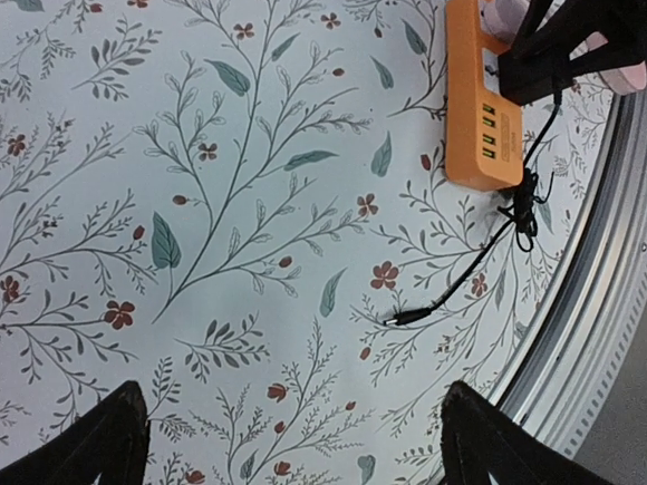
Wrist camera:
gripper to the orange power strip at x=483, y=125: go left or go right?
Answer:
Right, I think.
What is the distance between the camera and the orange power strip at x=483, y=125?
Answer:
Close to 0.221 m.
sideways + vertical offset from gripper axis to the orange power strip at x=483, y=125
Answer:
Move the gripper 0.122 m right and 0.045 m up.
